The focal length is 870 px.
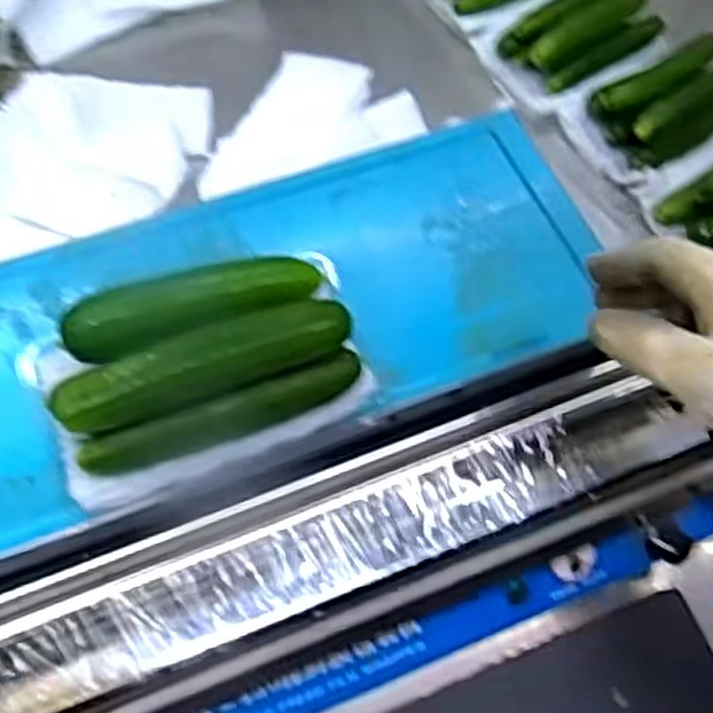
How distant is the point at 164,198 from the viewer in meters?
0.687

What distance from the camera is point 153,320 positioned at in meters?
0.434

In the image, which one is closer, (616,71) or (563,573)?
(563,573)

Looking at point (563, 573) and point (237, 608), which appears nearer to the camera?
point (237, 608)

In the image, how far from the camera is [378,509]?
45.0 cm

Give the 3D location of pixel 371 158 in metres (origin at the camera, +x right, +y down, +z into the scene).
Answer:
(0.008, -0.126, 0.553)

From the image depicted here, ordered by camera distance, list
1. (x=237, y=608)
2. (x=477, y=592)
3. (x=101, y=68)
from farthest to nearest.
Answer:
(x=101, y=68) → (x=477, y=592) → (x=237, y=608)

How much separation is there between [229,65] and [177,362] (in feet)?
1.744

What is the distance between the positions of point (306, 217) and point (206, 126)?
279 mm

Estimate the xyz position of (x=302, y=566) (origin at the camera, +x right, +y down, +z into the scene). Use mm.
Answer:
(-28, 103, 432)

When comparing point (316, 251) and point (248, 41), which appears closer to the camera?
point (316, 251)

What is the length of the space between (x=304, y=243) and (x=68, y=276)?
139mm

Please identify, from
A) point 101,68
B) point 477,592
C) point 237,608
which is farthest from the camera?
point 101,68

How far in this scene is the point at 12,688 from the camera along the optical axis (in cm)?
39.1

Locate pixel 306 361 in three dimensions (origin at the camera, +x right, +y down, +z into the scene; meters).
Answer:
(-0.026, 0.002, 0.427)

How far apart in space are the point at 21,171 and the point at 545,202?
0.406 m

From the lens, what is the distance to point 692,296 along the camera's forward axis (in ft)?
1.291

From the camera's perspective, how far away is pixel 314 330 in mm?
424

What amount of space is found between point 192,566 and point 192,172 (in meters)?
0.385

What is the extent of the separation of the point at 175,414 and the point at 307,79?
430 mm

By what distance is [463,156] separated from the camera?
1.835ft

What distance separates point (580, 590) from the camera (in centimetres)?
50.3

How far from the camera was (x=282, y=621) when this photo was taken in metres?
0.417
